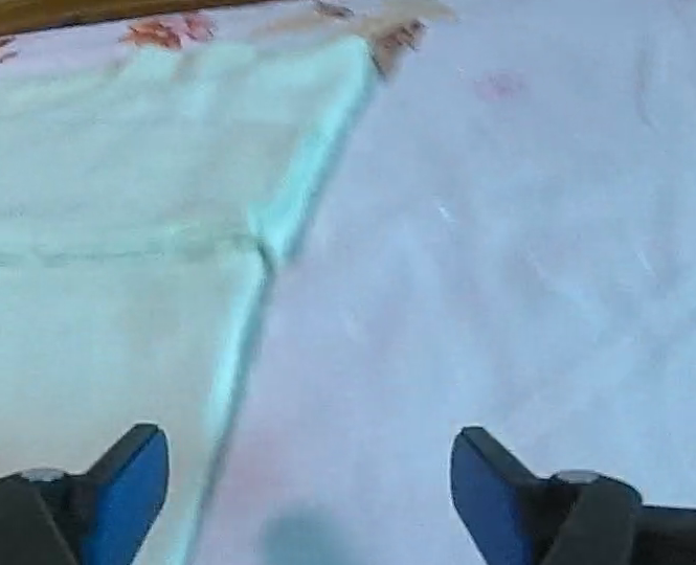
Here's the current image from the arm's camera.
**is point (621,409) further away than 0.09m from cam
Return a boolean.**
True

